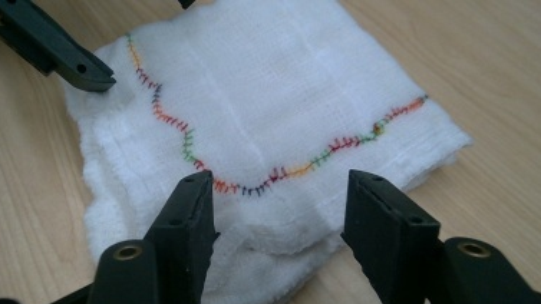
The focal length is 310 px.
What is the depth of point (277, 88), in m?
0.131
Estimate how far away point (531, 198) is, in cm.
14.6
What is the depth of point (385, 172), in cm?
12.3
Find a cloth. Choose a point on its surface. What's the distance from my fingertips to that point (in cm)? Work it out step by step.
Where the fingertips would meet: pixel (278, 190), depth ≈ 11.2 cm
Cloth: pixel (261, 95), depth ≈ 13.0 cm
Ahead = object depth - fingertip depth = 13.0 - 11.2 = 1.8 cm
Right of the fingertips ≈ -0.5 cm
Down from the fingertips ≈ -3.9 cm
Total distance = √(ahead² + right² + down²) = √(1.8² + (-0.5)² + (-3.9)²) = 4.3 cm
